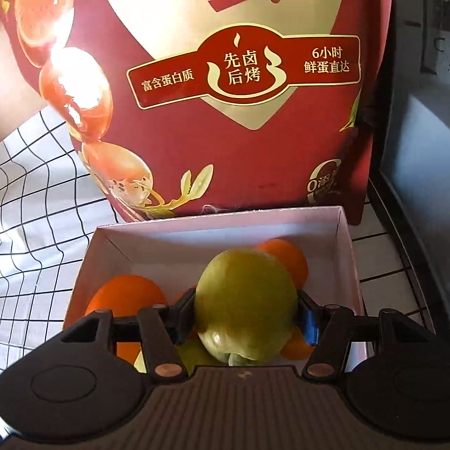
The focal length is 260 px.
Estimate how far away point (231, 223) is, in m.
0.178
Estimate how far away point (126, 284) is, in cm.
16.6
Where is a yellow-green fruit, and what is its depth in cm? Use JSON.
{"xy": [246, 297], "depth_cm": 10.5}
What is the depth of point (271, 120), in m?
0.126
